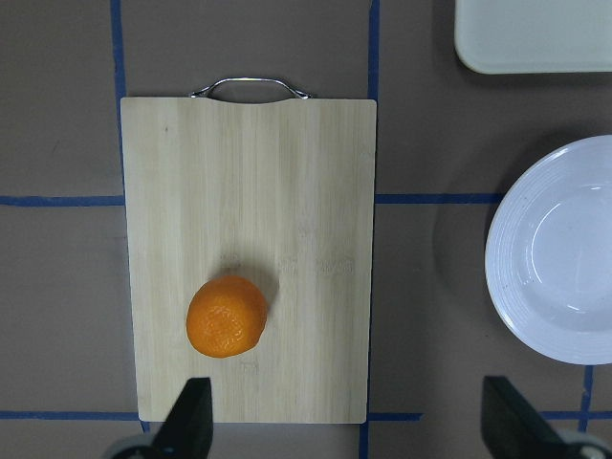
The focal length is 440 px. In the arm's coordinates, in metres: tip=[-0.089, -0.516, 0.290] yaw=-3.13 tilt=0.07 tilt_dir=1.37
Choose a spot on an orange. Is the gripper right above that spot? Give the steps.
Orange: pixel (227, 317)
Going straight down, the gripper lands at: (325, 240)
Offset right in the picture ≈ -0.087 m
Offset up in the picture ≈ -0.054 m
Picture right, in the arm's axes = (cos(yaw), sin(yaw)) = (cos(-3.13), sin(-3.13)) = (-1.000, -0.012)
Picture up, in the arm's axes = (-sin(yaw), cos(yaw)) = (0.012, -1.000)
Move = offset right · picture right + offset up · picture up = -0.087 · (-1.000, -0.012) + (-0.054) · (0.012, -1.000) = (0.086, 0.055) m
New position = tip + move = (-0.089, -0.516) + (0.086, 0.055) = (-0.003, -0.461) m
Distance to move = √(0.086² + 0.055²) = 0.102 m
Lined up (within 0.02 m)? 0.102 ≥ 0.02, so no
